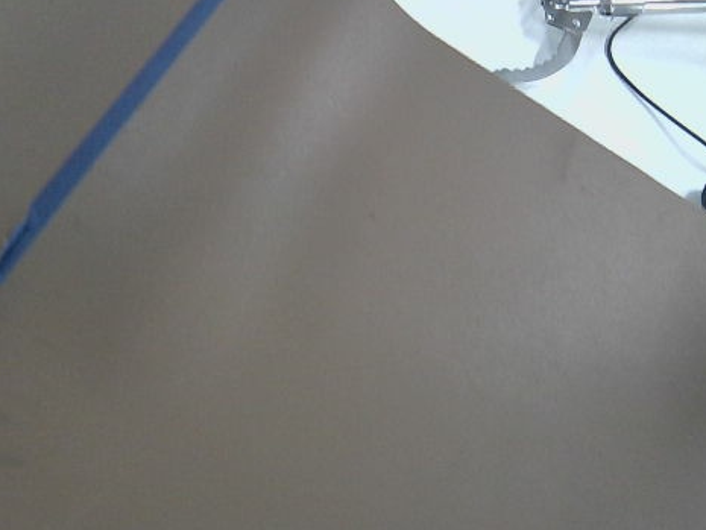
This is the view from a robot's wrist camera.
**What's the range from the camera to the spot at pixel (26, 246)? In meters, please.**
About 0.295 meters.

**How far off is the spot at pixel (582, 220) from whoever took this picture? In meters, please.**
About 0.374 meters.

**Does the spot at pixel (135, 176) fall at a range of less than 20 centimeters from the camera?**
No.

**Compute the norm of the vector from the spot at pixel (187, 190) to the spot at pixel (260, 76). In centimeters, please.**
About 7.3 centimeters.

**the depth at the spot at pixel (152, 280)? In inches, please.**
About 11.9 inches.

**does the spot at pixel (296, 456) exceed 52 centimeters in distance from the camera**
No.

